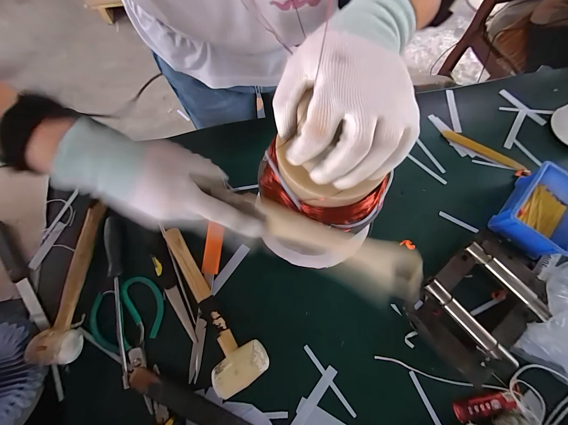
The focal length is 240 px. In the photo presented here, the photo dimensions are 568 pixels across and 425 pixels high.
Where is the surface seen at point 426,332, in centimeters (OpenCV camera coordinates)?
(20.4, 17.4, 35.1)

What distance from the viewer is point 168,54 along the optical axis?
1.216 feet

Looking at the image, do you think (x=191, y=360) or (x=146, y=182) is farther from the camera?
(x=191, y=360)

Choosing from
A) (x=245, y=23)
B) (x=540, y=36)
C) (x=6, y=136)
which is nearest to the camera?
(x=6, y=136)

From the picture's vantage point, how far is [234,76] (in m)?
0.38

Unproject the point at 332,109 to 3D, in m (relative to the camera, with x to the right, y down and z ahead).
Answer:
(0.033, -0.070, 0.166)

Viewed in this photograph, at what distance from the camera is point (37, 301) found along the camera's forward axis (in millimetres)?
391

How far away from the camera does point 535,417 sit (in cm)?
33.2

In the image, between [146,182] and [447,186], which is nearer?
[146,182]

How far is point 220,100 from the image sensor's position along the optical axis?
0.49 metres

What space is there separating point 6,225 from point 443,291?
718mm

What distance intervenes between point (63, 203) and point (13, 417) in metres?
0.31

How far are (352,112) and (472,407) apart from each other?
17.07 inches

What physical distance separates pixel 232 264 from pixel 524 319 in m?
0.44

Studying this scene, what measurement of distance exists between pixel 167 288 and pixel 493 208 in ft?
1.92

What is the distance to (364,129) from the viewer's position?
0.17 meters

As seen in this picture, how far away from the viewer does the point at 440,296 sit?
0.35 m

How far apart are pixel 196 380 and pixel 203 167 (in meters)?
0.31

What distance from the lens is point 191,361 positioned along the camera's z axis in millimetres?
358

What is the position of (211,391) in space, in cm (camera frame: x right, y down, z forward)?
(-10.3, 25.5, 34.6)

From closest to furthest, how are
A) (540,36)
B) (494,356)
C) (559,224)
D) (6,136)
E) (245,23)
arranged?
(6,136), (245,23), (494,356), (559,224), (540,36)

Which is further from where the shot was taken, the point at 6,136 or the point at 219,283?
the point at 219,283

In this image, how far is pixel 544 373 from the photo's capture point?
1.190 feet
